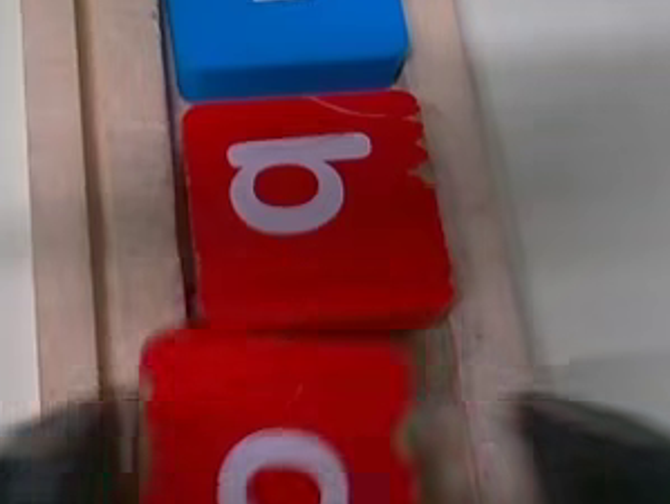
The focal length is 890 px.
Operator: The point at [202, 272] — depth? A rough figure will do.
Robot: 11cm
Operator: For the log: distance between the point at [84, 171] and the point at [494, 390]? A rough figure will do.
Robot: 6cm
Operator: Camera distance of the point at [657, 449]? A rough figure will do.
Robot: 8cm
Operator: Depth to the point at [84, 171], please. A rough figure will do.
Robot: 12cm
Operator: Please report the distance between the lens and the point at [494, 390]. A rough figure will do.
Robot: 12cm
Operator: From where this photo was taken, how far away is the point at [261, 296]? A rough figure will do.
Robot: 11cm
Operator: For this image, determine the depth of the point at [290, 299]. A rough figure will do.
Robot: 11cm
Operator: What's the distance from my viewpoint to the point at [581, 265]? A rough figure will do.
Robot: 13cm
